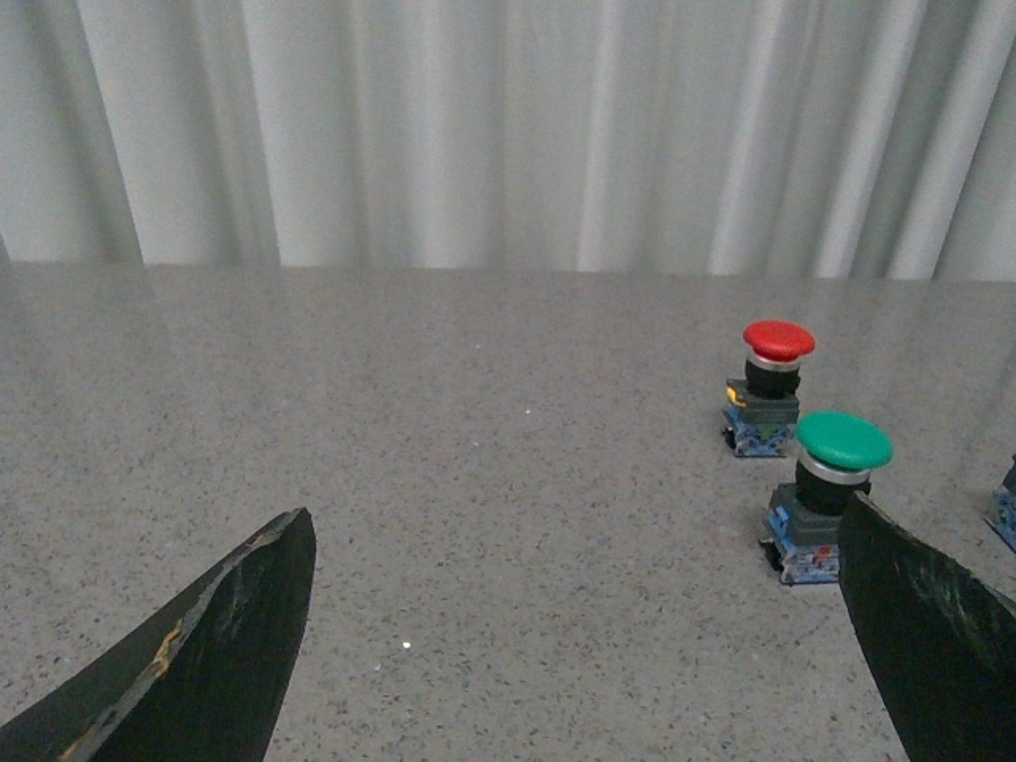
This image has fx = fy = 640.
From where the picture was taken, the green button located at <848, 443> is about 26 centimeters away.
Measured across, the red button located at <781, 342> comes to 4 centimeters.
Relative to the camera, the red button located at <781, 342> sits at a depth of 35 centimeters.
